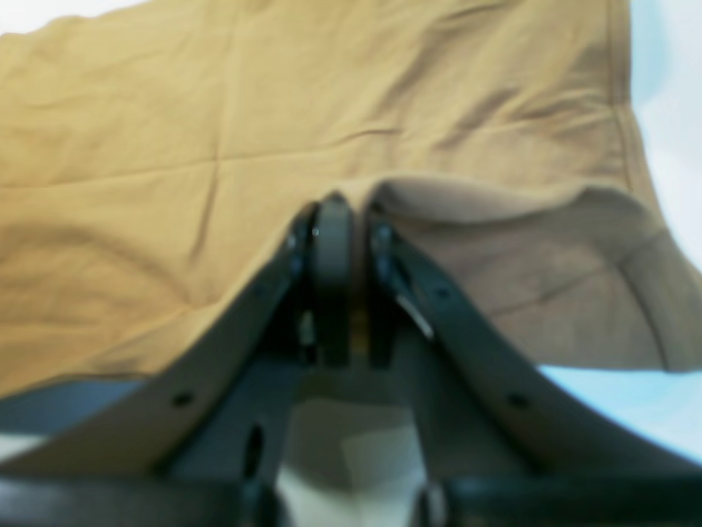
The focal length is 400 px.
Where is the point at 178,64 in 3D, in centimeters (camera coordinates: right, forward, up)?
(-13.6, 31.5, 15.7)

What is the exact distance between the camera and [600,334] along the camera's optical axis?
6.14 inches

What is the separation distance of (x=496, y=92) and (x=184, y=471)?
9.02 inches

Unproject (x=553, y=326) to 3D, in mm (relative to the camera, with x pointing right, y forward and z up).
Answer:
(81, 160, -25)

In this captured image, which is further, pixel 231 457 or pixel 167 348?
pixel 167 348

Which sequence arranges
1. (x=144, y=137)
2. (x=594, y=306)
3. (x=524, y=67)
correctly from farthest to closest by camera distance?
1. (x=144, y=137)
2. (x=524, y=67)
3. (x=594, y=306)

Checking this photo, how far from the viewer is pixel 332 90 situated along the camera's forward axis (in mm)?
255

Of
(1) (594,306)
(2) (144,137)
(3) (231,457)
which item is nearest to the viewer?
(3) (231,457)

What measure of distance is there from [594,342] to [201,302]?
0.673 feet

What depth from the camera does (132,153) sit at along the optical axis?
0.301m

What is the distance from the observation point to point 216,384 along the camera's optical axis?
0.061 m

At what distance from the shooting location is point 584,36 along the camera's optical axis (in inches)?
8.34

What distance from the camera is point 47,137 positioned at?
13.46 inches

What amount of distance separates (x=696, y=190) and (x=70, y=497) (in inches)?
9.30

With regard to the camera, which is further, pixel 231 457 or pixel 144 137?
pixel 144 137

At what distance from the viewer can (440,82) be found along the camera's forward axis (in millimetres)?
231

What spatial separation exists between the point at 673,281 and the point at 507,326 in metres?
0.062

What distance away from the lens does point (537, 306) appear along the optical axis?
0.532 ft

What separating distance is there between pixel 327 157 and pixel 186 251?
10.8 cm

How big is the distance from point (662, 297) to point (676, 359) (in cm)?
2.5

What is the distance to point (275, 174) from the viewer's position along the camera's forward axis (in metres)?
0.250

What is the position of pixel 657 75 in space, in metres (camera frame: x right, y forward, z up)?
(0.154, 0.199, 0.095)

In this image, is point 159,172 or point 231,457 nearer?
point 231,457
